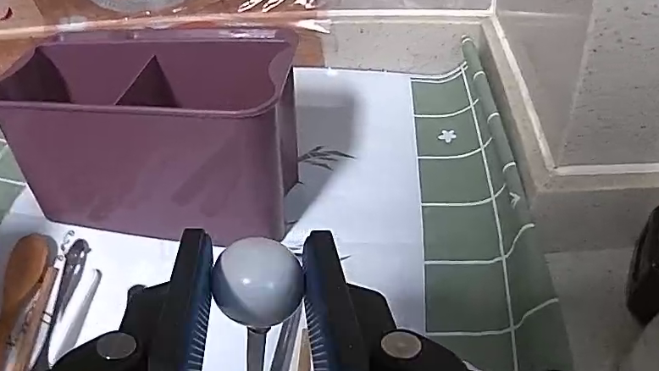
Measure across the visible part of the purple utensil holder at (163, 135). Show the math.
True size ≈ 13.4 cm
Edges: (140, 30), (140, 235)
Apparent size = 235 - 30 = 205 px
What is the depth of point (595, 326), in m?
0.229
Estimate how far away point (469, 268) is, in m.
0.277
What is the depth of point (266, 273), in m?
0.111
